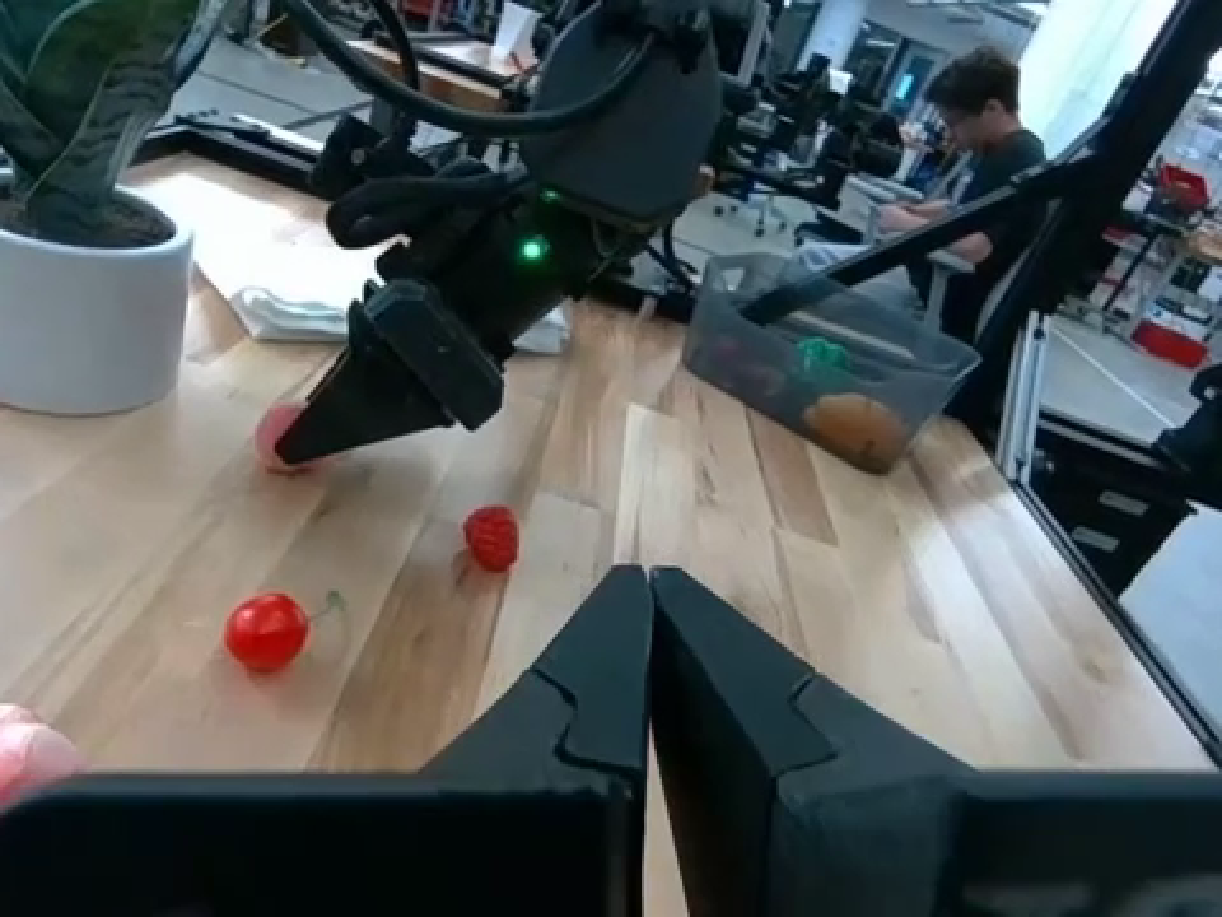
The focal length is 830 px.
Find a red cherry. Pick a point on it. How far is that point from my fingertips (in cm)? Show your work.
Where the fingertips would meet: at (662, 609), depth ≈ 11.0 cm
Red cherry: at (266, 627), depth ≈ 26.3 cm
Forward = object depth − fingertip depth = 26.3 − 11.0 = 15.3 cm
Right of the fingertips ≈ -11.2 cm
Down from the fingertips ≈ 3.3 cm
Straight-line distance = √(forward² + right² + down²) = √(15.3² + (-11.2)² + 3.3²) = 19.2 cm
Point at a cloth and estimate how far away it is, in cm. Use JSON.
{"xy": [283, 319], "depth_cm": 46.8}
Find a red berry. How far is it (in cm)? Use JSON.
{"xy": [492, 523], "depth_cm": 35.3}
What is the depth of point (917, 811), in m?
0.04
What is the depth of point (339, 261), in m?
0.56
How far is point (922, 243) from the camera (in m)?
0.70
